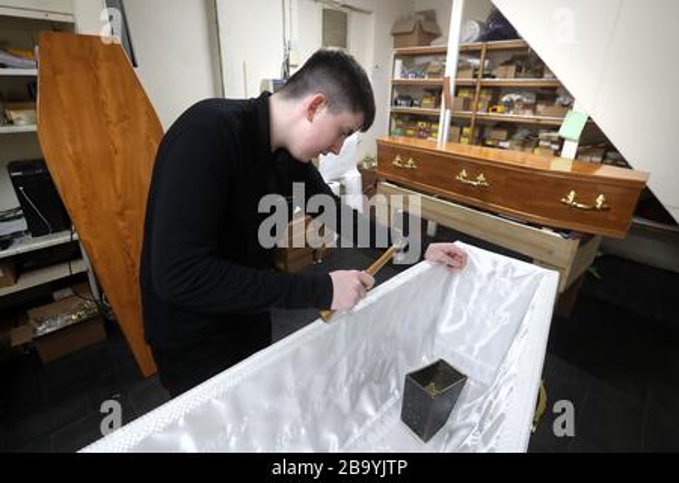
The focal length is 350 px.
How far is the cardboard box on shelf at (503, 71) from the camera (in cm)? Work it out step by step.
Opposite edges: (492, 71), (516, 71)
Actual size ~ 20.7 cm
Size in the image = 516 - 492 = 24 px
Depth = focal length * actual size / size in the image = 350 * 20.7 / 24 = 301.9 cm
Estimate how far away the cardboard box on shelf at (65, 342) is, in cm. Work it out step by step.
Opposite edges: (37, 352), (105, 326)
Actual size ~ 35.6 cm
Size in the image = sqrt((105 - 37)**2 + (352 - 326)**2) = 73 px
Depth = focal length * actual size / size in the image = 350 * 35.6 / 73 = 170.7 cm
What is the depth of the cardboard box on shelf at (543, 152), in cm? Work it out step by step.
Opposite edges: (532, 150), (555, 153)
Actual size ~ 19.1 cm
Size in the image = sqrt((555 - 532)**2 + (153 - 150)**2) = 23 px
Depth = focal length * actual size / size in the image = 350 * 19.1 / 23 = 290.7 cm
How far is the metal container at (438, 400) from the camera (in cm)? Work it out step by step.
Opposite edges: (446, 361), (409, 429)
Actual size ~ 21.9 cm
Size in the image = sqrt((446 - 409)**2 + (429 - 361)**2) = 77 px
Depth = focal length * actual size / size in the image = 350 * 21.9 / 77 = 99.5 cm
